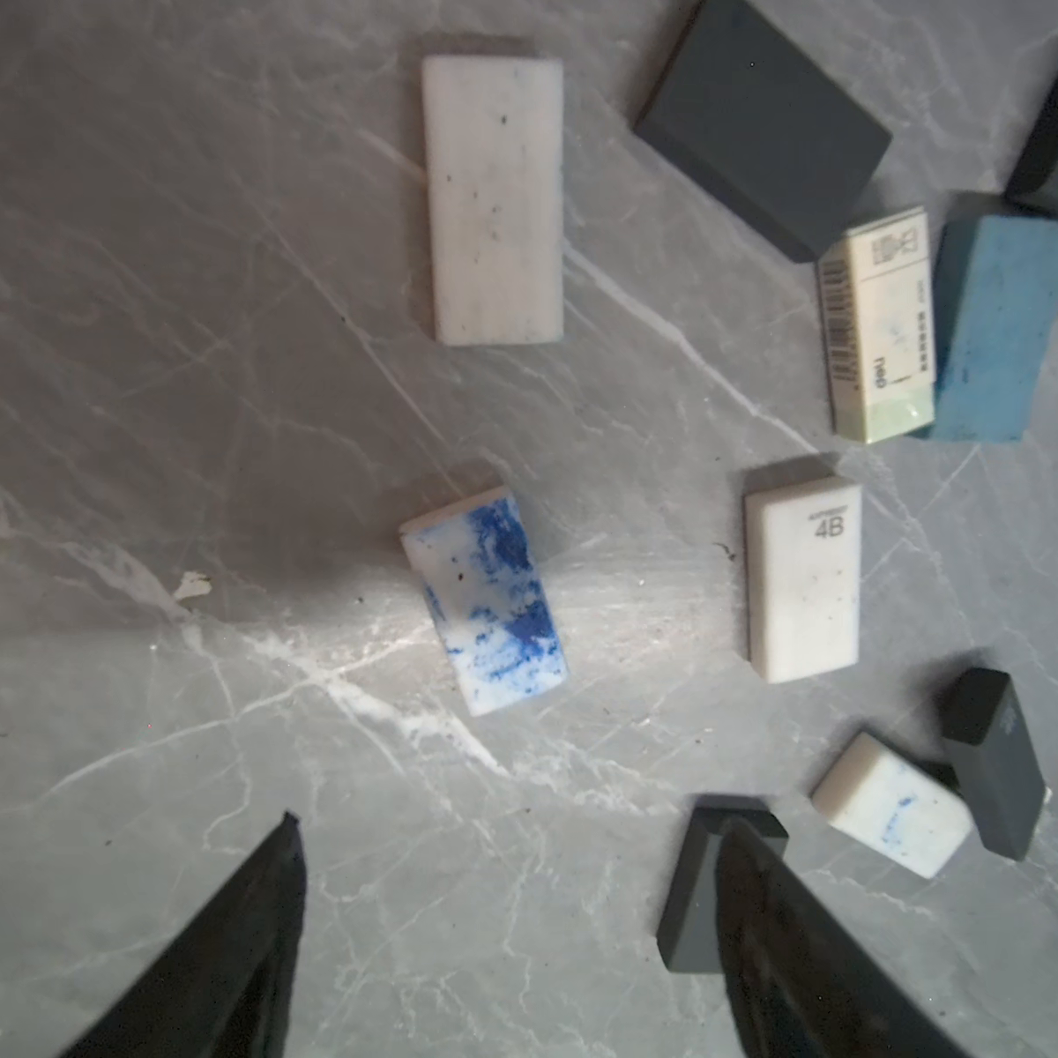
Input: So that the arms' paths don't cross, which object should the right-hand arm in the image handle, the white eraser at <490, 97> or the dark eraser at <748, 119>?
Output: The dark eraser.
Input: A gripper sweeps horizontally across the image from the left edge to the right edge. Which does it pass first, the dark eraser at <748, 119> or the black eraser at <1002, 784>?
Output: The dark eraser.
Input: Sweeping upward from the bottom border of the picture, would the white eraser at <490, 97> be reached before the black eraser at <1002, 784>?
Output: No.
